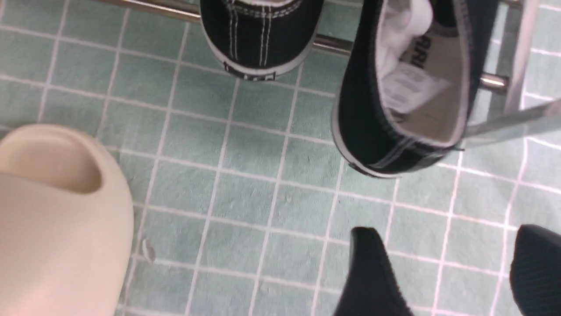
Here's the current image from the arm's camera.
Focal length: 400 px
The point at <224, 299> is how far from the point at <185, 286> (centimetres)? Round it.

3 cm.

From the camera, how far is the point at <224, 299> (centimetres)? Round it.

32 cm.

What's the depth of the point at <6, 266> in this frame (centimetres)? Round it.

24 cm.

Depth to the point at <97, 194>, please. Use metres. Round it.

0.28 m.

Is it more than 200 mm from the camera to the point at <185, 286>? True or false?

True.

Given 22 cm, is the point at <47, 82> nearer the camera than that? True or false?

False.

